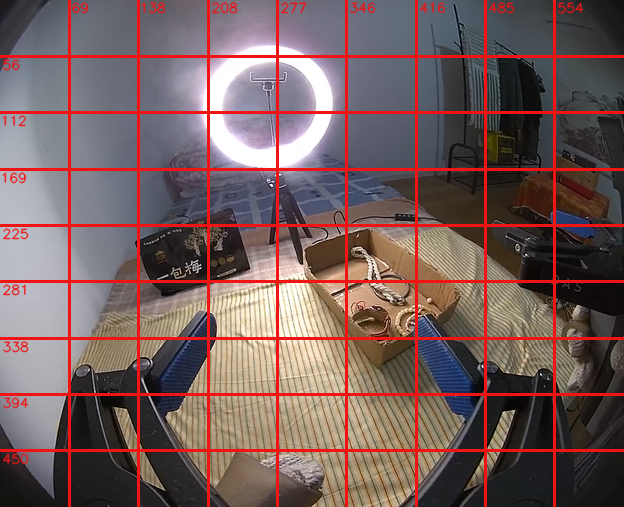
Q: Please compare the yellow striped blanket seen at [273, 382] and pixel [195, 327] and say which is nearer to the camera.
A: pixel [195, 327]
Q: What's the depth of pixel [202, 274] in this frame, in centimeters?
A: 49.0
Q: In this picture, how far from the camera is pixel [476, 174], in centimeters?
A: 155.0
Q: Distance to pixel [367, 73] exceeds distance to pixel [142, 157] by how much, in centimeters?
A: 70.3
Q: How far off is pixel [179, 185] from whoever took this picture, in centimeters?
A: 108.4
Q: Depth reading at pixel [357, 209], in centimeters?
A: 74.8
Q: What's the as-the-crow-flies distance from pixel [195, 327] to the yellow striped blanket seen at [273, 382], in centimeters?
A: 26.2
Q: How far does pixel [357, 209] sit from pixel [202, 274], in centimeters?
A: 49.5
